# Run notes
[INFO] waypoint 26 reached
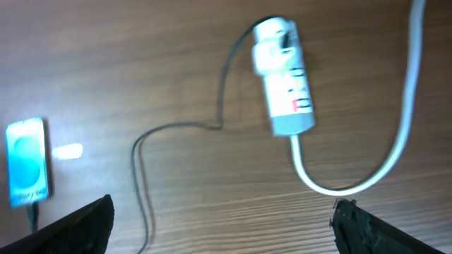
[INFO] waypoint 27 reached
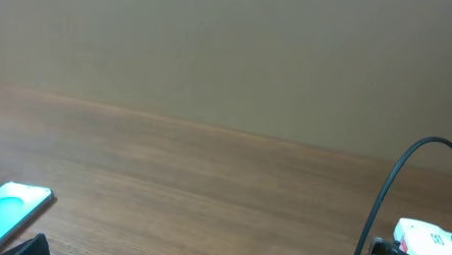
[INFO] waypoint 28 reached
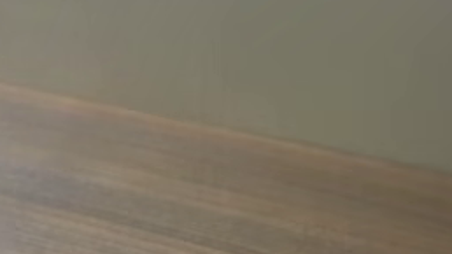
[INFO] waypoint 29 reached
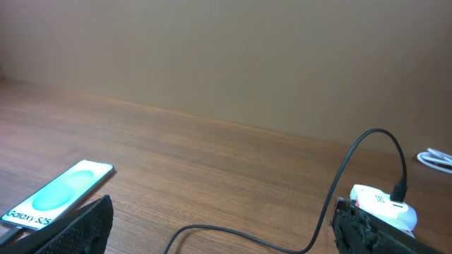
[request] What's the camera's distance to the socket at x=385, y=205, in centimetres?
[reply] approximately 30.4 centimetres
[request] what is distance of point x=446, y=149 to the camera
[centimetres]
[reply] approximately 53.5 centimetres
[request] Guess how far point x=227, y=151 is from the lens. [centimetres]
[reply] approximately 50.3 centimetres
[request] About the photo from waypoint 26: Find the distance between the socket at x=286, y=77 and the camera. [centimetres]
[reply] approximately 37.8 centimetres
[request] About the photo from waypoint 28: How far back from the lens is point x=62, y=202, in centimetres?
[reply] approximately 48.2 centimetres
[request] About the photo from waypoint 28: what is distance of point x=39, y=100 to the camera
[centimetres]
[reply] approximately 68.5 centimetres
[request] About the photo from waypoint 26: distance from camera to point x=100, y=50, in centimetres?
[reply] approximately 43.6 centimetres
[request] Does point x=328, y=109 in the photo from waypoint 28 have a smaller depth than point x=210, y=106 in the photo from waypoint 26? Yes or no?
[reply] no
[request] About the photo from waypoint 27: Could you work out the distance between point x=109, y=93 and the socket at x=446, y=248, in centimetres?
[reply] approximately 61.3 centimetres
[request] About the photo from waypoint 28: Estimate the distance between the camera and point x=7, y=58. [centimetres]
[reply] approximately 71.3 centimetres
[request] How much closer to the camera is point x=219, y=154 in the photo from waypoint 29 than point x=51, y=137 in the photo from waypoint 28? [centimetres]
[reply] 10.8 centimetres
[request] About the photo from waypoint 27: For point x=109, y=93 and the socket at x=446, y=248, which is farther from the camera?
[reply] point x=109, y=93
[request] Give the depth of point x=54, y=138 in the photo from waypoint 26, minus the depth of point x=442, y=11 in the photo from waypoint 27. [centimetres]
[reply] -9.4 centimetres
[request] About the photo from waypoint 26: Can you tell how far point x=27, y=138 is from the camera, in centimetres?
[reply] approximately 40.1 centimetres
